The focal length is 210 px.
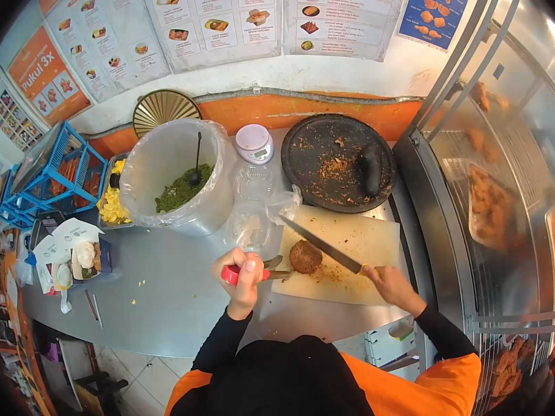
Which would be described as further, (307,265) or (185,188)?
(185,188)

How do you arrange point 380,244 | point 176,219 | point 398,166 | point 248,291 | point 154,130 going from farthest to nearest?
point 398,166 > point 380,244 > point 154,130 > point 176,219 > point 248,291

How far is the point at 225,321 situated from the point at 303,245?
0.911 ft

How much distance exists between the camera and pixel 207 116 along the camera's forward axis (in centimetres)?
62.5

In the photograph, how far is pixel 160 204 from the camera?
54.1 centimetres

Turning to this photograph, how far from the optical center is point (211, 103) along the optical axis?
589mm

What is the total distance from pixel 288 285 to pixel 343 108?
23.33 inches

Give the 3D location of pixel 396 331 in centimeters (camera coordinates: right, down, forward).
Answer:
(65.7, 68.5, 90.2)

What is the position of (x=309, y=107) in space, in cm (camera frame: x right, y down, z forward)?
(10.3, -33.4, 64.6)

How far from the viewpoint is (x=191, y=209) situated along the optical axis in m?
0.380

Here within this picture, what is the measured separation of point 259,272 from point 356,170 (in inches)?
18.52

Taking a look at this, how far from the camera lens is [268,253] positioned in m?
0.542

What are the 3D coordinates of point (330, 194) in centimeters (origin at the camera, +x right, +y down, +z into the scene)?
(14.5, -3.7, 57.8)

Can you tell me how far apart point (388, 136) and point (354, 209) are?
0.500 metres

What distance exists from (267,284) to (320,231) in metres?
0.201

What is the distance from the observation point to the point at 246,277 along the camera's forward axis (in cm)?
24.9

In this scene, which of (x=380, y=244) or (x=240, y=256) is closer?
(x=240, y=256)

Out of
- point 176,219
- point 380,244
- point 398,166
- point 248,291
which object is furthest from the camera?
point 398,166

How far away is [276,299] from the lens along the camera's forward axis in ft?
1.692

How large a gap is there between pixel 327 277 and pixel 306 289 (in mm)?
63

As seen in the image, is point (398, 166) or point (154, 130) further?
point (398, 166)

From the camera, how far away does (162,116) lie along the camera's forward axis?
1.744 ft

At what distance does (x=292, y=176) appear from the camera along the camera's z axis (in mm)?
578
